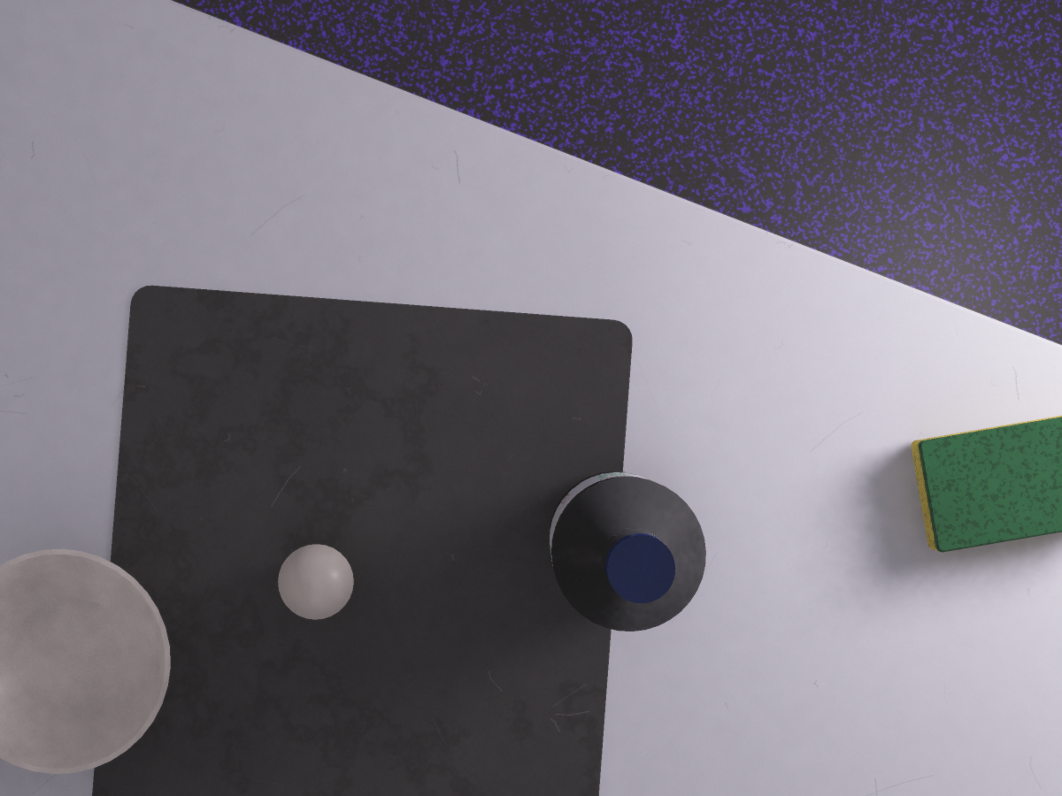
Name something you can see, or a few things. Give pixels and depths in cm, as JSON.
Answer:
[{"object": "ball", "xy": [315, 581], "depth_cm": 118.8}]

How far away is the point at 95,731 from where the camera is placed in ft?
3.987

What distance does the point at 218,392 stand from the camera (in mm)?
1233

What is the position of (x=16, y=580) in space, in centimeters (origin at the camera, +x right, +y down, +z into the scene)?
(-29.3, 10.4, 120.9)

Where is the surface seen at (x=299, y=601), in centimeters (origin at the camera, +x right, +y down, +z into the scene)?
(-13.0, 11.5, 119.2)

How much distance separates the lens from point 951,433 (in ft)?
4.046

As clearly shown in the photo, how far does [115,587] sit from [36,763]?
107mm

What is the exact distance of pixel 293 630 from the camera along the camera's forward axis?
123.0 cm

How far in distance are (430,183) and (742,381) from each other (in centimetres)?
21.6

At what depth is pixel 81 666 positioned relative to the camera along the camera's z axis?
4.022 feet

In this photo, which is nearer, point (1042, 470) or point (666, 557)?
point (666, 557)

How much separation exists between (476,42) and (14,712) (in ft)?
3.179

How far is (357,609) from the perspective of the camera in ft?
4.038

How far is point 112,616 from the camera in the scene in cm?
122.6

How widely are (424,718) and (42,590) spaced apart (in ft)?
0.763

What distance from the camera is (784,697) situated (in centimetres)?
123.0

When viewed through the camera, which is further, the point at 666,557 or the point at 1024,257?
the point at 1024,257

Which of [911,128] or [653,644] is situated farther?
[911,128]
